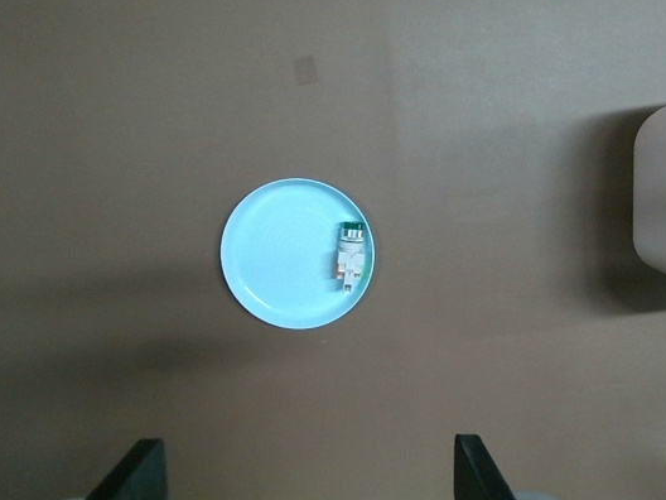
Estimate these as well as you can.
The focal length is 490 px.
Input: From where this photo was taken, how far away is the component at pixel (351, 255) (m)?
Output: 0.569
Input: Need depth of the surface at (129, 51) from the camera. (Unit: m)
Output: 0.559
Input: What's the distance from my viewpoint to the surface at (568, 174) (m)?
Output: 0.584
